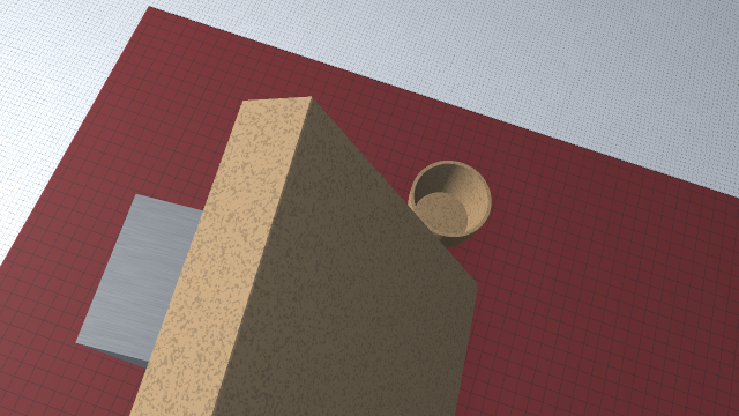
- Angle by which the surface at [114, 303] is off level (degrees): 0 deg
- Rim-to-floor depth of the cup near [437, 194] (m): 0.038 m
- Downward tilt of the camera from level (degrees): 70 deg
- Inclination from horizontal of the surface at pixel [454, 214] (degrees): 0 deg
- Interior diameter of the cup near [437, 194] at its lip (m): 0.047 m
